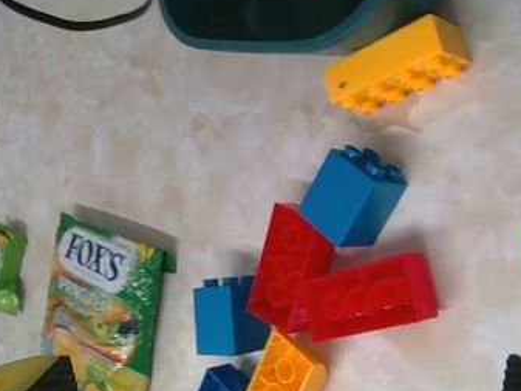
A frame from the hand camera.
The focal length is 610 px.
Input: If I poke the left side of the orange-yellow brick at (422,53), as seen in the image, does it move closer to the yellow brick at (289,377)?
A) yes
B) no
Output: B
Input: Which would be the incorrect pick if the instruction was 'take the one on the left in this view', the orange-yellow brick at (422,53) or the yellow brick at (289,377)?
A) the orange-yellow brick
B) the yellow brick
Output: A
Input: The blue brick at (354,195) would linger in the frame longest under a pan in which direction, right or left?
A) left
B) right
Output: B
